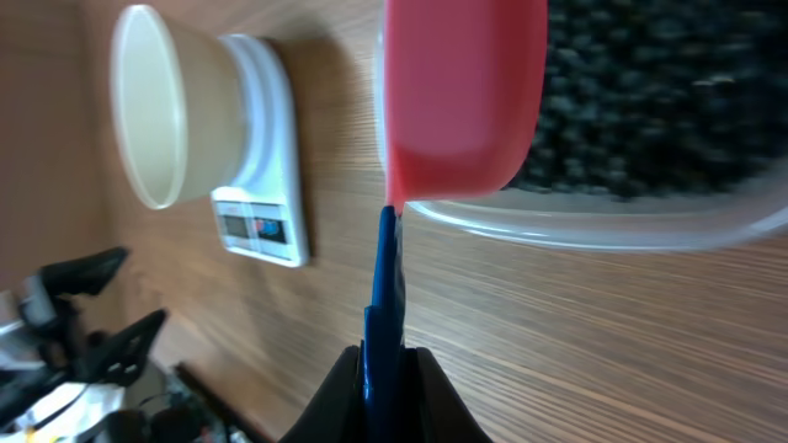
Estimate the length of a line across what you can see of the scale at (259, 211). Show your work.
Real size ≈ 21.4 cm
Opposite edges: (240, 35), (263, 259)
Apparent size = √((263 - 240)² + (259 - 35)²) = 225 px
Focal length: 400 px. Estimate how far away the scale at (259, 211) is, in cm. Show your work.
Depth = focal length · real size / apparent size = 400 · 21.4 / 225 = 38.0 cm
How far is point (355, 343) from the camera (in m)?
0.358
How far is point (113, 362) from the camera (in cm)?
37.4
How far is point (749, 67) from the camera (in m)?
0.127
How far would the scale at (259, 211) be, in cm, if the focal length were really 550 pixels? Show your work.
Depth = focal length · real size / apparent size = 550 · 21.4 / 225 = 52.3 cm
